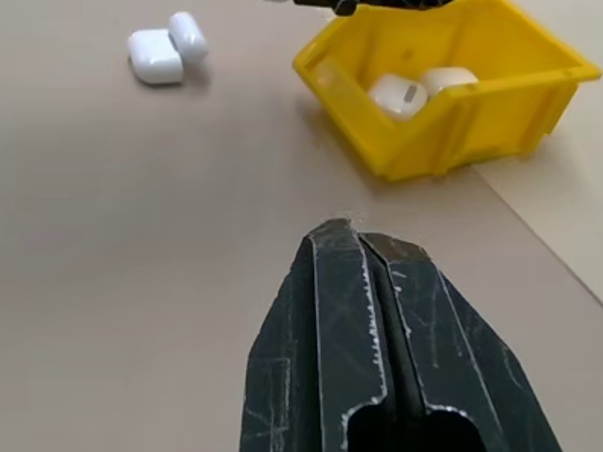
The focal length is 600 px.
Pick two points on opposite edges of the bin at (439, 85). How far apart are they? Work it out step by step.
True size ≈ 18.6 cm
Edge pixels: (320, 102), (594, 64)
Apparent size = √((594 - 320)² + (102 - 64)²) = 277 px
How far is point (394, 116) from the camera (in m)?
0.407
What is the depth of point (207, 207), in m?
0.343
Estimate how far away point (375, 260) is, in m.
0.077
